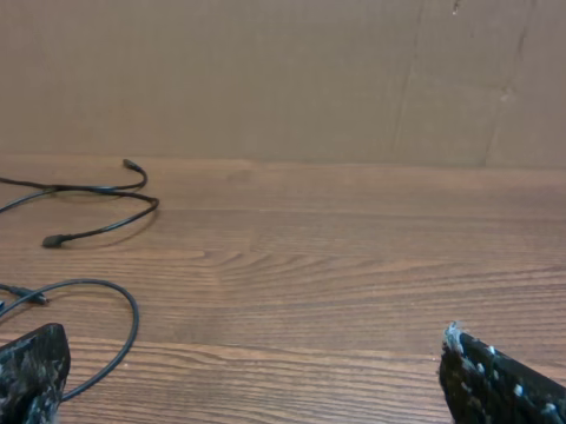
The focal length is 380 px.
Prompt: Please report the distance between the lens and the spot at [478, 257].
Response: Maybe 41.6 cm.

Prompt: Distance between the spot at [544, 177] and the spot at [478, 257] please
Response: Close to 28.3 cm.

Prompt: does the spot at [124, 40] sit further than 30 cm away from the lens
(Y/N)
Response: Y

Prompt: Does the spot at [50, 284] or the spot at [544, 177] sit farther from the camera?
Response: The spot at [544, 177] is more distant.

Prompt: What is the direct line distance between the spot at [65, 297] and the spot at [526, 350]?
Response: My estimate is 39.0 cm.

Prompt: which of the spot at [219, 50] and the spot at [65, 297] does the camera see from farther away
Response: The spot at [219, 50] is further away.

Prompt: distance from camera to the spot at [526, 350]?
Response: Roughly 30.9 cm.

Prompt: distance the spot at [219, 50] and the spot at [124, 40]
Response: That's roughly 14.1 cm.

